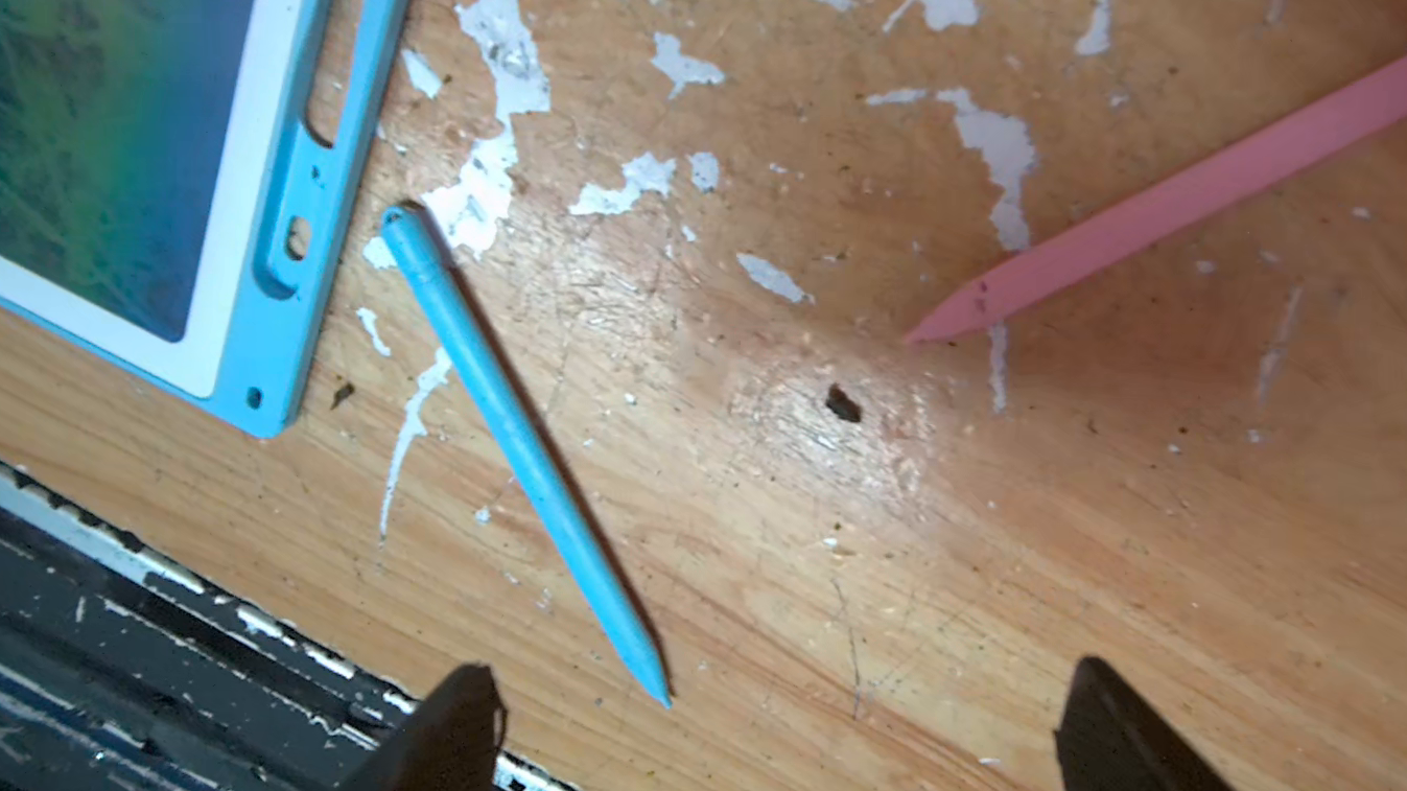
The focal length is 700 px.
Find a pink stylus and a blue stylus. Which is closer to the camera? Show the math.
Pink stylus: pixel (1266, 155), depth ≈ 12.0 cm
Blue stylus: pixel (522, 448), depth ≈ 14.7 cm
Comparison: 12.0 < 14.7
Closer to the camera: pink stylus
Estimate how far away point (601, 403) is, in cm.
14.7
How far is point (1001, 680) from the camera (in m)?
0.155
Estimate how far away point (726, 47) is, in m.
0.125
